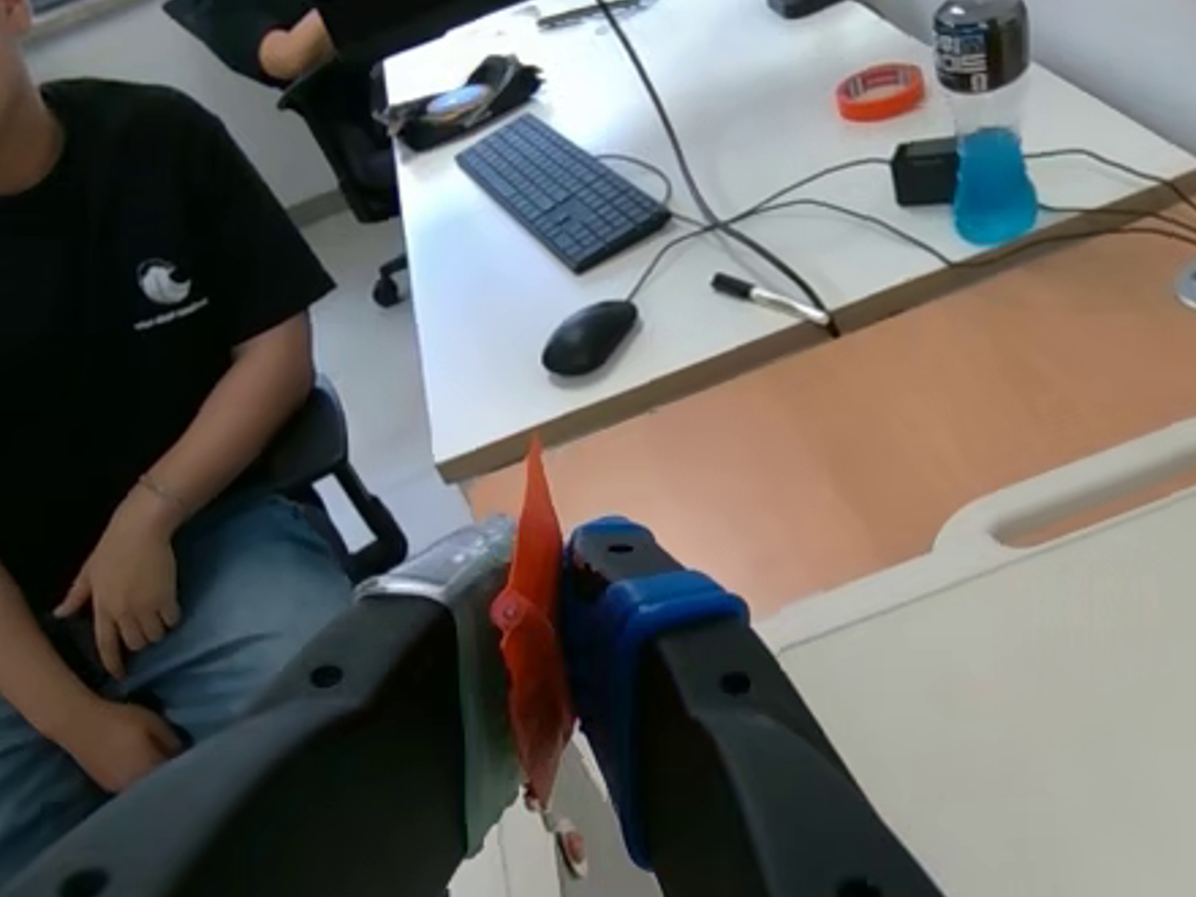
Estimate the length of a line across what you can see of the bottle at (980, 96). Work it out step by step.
True span ≈ 5.7 cm
Opposite edges: (949, 98), (1022, 94)
Apparent span = √((1022 − 949)² + (98 − 94)²) = 73 px
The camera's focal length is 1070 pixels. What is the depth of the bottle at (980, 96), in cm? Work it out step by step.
Depth = focal length × true span ÷ apparent span = 1070 × 5.7 ÷ 73 = 83.5 cm
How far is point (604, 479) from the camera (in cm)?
82.8
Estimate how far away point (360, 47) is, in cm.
116.5
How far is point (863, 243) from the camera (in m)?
0.940
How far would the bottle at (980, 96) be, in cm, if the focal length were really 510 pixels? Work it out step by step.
Depth = focal length × true span ÷ apparent span = 510 × 5.7 ÷ 73 = 39.8 cm
